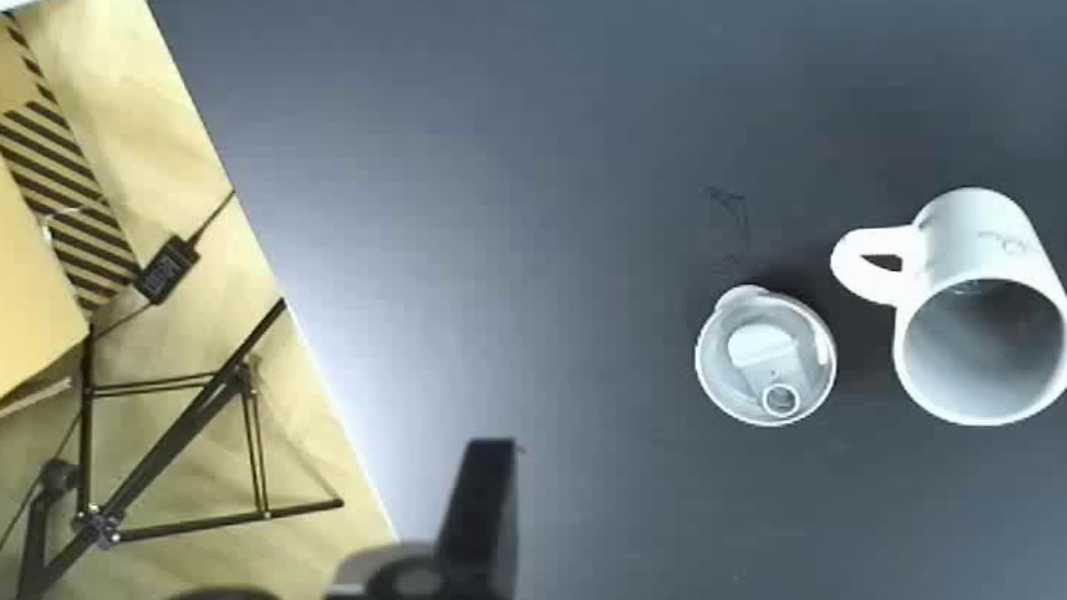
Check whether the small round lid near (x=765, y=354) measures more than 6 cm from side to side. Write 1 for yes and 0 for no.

1

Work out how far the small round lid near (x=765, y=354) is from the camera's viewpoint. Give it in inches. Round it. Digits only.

27

